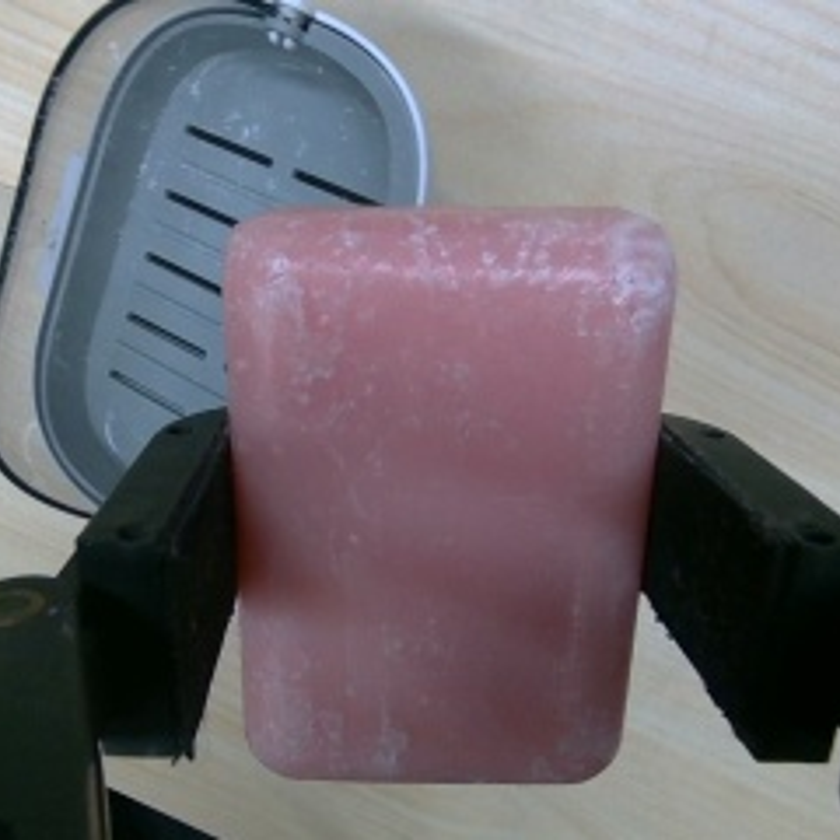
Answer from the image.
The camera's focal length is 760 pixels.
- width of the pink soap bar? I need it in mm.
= 45
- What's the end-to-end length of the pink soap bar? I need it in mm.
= 66
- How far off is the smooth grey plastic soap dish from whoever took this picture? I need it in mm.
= 180
